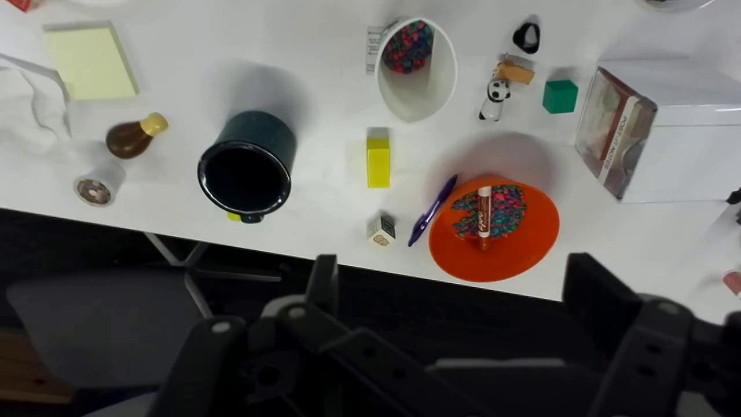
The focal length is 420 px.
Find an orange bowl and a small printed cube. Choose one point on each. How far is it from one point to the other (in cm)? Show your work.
Orange bowl: pixel (500, 263), depth: about 63.4 cm
Small printed cube: pixel (382, 230), depth: about 60.8 cm
Offset in the image plane: about 18.4 cm
Depth offset = 63.4 - 60.8 = 2.6 cm
Straight-line distance = sqrt(offset in the image plane^2 + depth offset^2) = sqrt(18.4^2 + 2.6^2) = 18.6 cm
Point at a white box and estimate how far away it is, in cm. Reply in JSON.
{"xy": [694, 145], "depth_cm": 41.5}
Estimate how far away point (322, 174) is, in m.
0.58
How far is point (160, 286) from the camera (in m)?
1.04
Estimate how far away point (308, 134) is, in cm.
54.8
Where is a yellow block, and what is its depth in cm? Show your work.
Position in the image: (377, 164)
Opposite edges: (378, 139), (378, 187)
Size in the image = 187 - 139 = 48 px
Actual size: about 6.4 cm
Depth = focal length * actual size / size in the image = 420 * 6.4 / 48 = 56.0 cm
